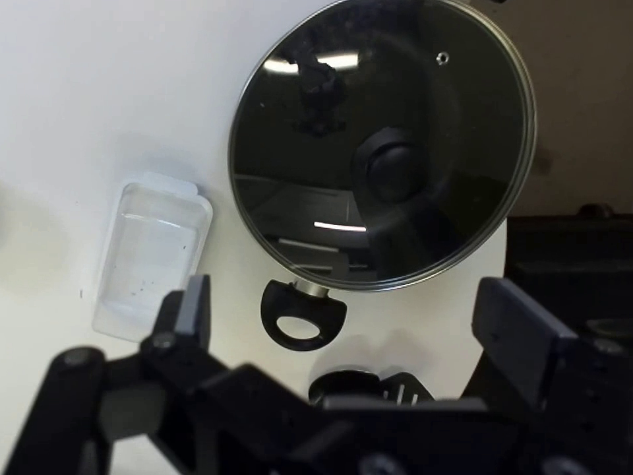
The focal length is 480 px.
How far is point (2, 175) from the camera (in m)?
0.510
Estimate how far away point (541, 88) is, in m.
1.211
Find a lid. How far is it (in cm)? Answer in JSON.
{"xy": [302, 165], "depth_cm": 49.7}
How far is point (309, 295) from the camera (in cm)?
48.1
